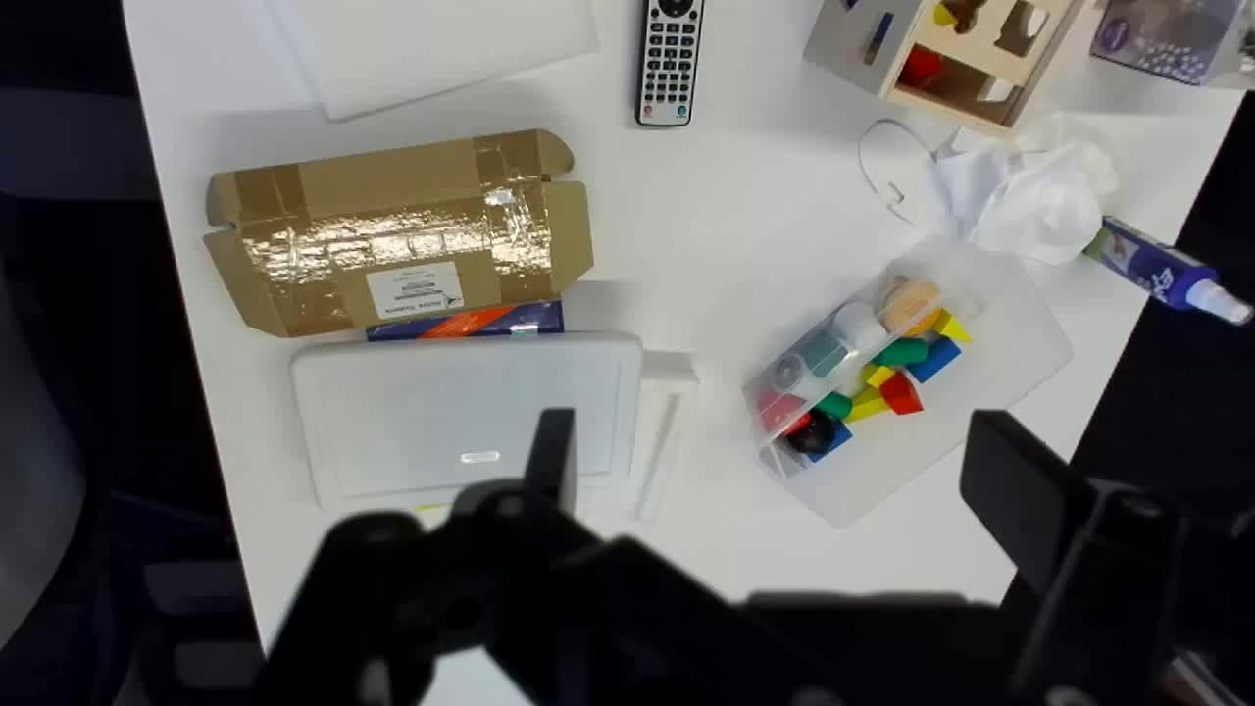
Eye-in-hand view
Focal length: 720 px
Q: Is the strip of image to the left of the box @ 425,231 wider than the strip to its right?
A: no
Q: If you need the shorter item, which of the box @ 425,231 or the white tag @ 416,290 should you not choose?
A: the box
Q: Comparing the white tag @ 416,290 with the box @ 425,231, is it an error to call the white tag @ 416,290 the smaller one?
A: no
